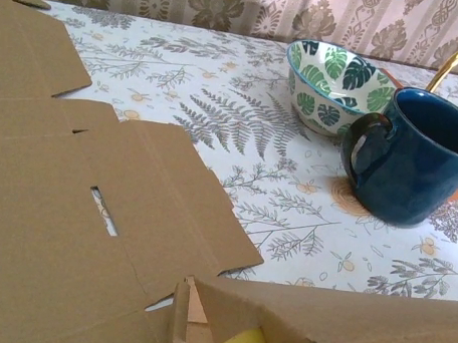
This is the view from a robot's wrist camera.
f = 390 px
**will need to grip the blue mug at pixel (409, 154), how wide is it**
about 11.5 cm

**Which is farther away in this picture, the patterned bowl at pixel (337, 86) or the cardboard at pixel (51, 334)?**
the patterned bowl

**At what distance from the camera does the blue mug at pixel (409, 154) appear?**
about 28.8 cm

